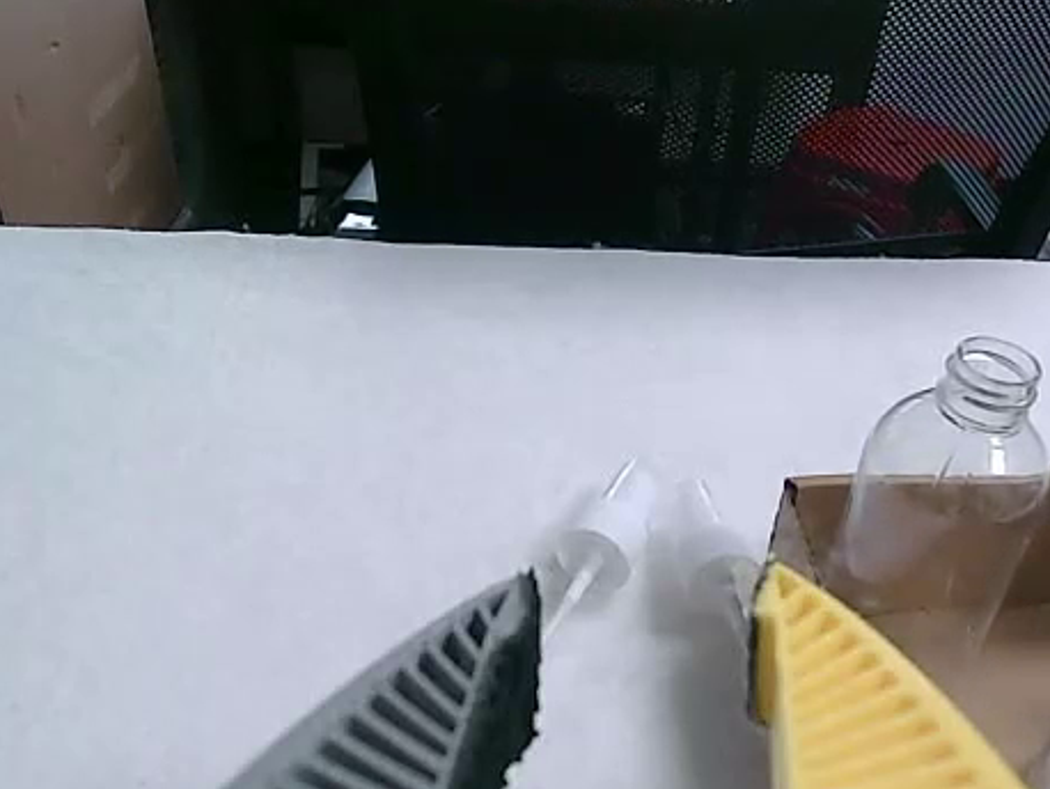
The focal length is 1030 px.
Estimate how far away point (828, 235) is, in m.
0.707
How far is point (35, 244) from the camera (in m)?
0.479
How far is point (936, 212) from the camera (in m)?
0.696
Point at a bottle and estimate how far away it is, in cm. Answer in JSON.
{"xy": [952, 480], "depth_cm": 23.9}
